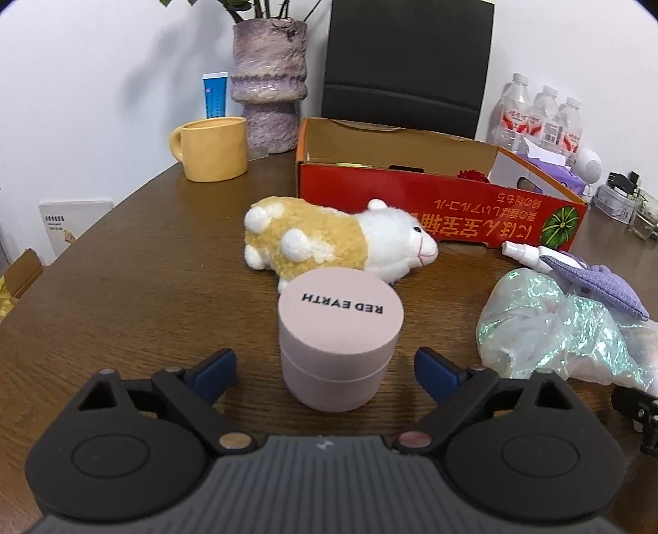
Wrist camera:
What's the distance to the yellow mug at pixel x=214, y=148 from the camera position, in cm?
Around 35.1cm

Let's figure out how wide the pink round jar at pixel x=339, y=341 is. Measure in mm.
Around 49mm

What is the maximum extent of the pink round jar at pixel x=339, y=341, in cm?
Around 7.1cm

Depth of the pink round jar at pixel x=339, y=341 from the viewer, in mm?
Around 117mm

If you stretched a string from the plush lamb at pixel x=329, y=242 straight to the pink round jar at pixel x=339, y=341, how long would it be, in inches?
Around 2.7in

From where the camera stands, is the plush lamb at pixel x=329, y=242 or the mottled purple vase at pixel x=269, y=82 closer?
The plush lamb

